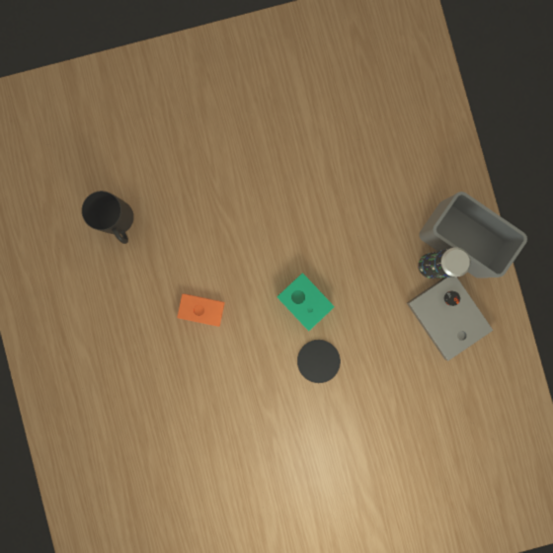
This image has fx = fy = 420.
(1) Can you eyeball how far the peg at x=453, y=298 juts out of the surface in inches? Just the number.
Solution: 0.3
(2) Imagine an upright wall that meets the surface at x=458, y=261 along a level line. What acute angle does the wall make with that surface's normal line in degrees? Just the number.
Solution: 0
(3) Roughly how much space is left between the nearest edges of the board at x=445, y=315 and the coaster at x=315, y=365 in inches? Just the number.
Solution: 6.9
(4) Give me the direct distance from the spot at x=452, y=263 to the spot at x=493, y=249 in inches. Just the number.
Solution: 7.6
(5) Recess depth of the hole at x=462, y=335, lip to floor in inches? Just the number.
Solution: 0.3
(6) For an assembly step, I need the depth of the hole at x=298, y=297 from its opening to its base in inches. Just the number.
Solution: 0.6
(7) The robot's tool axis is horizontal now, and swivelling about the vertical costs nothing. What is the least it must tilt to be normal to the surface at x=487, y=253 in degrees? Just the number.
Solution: 90
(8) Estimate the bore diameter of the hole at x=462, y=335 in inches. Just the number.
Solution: 0.8
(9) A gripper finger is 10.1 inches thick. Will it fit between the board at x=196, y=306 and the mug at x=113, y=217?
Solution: no
